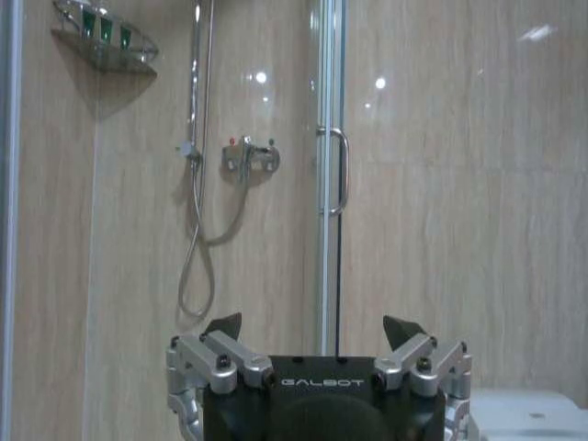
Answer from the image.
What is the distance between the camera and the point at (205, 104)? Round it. 1.07 m
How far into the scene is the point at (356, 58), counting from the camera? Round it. 1.11 m
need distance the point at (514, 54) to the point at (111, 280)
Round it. 1.59 m
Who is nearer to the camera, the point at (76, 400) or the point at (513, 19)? The point at (76, 400)
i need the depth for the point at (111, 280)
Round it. 1.02 m
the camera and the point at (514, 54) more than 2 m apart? No
